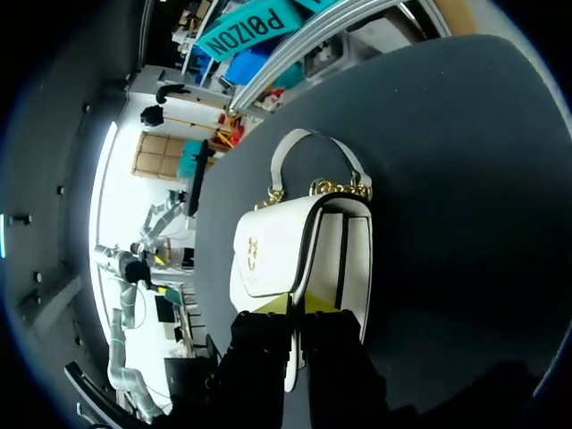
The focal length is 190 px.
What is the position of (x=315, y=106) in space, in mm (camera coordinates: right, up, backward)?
(28, 168, -238)

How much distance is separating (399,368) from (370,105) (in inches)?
10.15

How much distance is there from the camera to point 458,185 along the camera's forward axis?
0.324ft

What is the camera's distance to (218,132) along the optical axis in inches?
117.86

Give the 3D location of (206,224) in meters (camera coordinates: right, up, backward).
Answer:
(-0.355, -0.010, -0.690)

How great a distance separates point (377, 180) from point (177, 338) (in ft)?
13.595

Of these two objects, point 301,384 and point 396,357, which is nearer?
point 396,357

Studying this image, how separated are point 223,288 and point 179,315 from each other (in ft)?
10.469

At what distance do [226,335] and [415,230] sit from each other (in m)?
0.517

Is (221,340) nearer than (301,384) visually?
No

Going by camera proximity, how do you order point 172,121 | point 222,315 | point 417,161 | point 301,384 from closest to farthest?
point 417,161
point 301,384
point 222,315
point 172,121

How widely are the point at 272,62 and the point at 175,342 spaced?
4435 millimetres

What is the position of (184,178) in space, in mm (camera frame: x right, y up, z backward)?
(-1112, 435, -1609)

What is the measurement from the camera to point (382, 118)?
0.505ft

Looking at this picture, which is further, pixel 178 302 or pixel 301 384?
pixel 178 302

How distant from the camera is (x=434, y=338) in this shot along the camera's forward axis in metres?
0.094

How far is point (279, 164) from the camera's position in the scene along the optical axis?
0.282 m

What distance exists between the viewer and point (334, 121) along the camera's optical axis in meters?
0.206

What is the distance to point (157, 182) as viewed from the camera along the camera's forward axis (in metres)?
2.639

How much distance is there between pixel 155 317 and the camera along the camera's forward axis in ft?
8.219

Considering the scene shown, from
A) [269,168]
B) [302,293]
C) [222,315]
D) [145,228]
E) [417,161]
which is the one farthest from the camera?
[145,228]

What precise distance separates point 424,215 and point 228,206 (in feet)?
1.502

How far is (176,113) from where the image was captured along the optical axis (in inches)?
100.53
